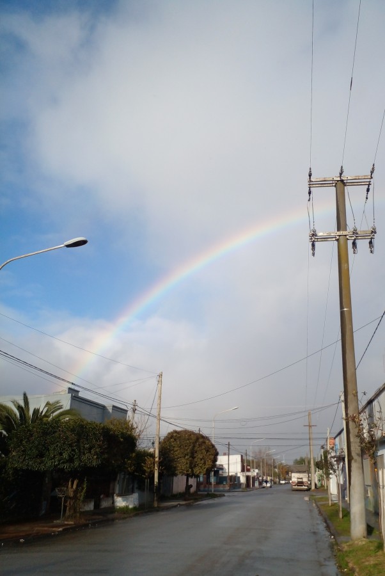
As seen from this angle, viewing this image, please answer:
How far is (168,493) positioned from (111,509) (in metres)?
19.8

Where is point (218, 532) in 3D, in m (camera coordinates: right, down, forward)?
(0.91, 8.60, 17.94)

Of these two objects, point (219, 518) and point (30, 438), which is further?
point (219, 518)

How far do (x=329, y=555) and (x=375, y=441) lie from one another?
3.60 m

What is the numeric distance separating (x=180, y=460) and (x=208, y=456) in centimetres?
328

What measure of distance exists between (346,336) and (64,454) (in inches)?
484

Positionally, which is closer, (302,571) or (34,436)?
(302,571)

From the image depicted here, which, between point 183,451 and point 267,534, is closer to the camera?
point 267,534

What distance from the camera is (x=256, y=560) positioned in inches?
471

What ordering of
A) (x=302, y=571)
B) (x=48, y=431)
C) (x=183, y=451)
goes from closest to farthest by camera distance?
1. (x=302, y=571)
2. (x=48, y=431)
3. (x=183, y=451)

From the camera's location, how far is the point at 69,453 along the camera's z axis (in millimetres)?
20844

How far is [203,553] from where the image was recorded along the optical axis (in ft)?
42.1

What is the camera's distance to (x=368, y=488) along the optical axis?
79.9ft

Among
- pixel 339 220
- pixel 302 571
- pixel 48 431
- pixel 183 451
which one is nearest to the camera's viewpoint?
pixel 302 571

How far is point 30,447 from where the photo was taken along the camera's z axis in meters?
20.2

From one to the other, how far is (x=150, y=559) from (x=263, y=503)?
95.6ft

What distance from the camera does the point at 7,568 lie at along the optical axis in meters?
10.8

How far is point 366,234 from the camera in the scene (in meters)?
17.5

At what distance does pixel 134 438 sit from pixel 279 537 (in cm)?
1160

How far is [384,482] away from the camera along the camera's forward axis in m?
11.3

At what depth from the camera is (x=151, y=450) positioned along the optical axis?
1640 inches

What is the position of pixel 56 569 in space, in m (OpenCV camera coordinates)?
(-2.85, 5.90, 10.69)

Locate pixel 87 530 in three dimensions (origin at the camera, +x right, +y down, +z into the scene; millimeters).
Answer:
(-3893, 8981, 18828)
